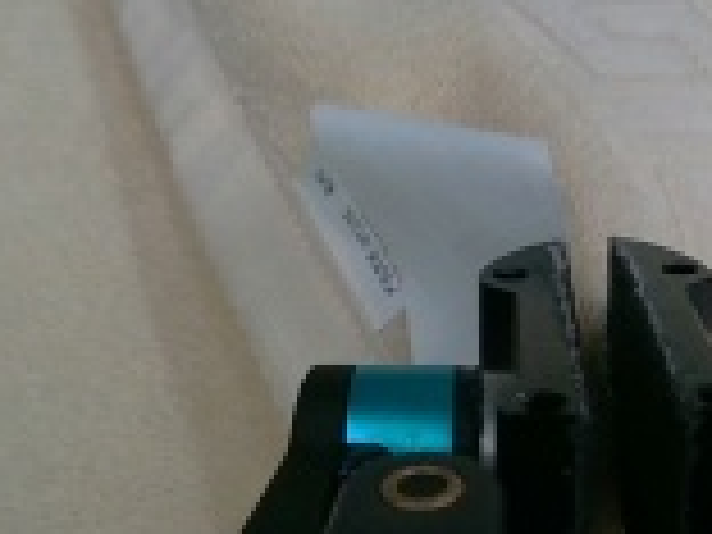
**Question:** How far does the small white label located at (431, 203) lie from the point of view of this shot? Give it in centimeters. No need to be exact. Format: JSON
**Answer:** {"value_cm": 14}

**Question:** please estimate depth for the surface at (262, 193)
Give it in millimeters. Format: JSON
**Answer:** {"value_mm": 156}

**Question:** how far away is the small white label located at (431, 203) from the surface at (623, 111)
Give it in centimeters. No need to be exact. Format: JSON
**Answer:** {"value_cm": 5}

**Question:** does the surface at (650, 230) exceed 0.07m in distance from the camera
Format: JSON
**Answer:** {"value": true}

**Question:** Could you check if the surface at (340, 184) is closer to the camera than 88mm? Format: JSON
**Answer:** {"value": false}

